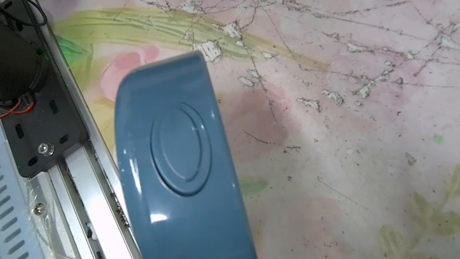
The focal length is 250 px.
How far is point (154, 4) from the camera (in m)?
0.255
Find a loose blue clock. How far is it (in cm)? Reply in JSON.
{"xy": [182, 175], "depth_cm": 8.1}
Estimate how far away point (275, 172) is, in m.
0.197
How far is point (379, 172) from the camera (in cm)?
18.5
